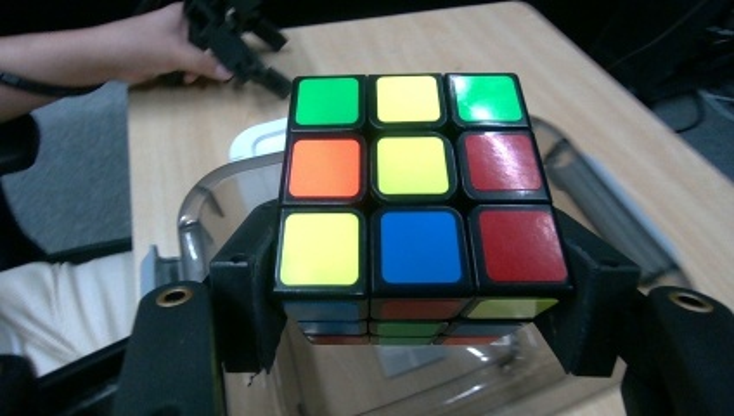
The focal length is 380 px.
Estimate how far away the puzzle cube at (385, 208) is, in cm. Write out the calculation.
Physical size ≈ 5.5 cm
Endpoints: (281, 208), (551, 208)
Apparent size = 551 − 281 = 270 px
Depth = focal length × physical size / apparent size = 380 × 5.5 / 270 = 7.7 cm
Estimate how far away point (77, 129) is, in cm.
117.4
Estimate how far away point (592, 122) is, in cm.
46.2
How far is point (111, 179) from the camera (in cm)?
108.2
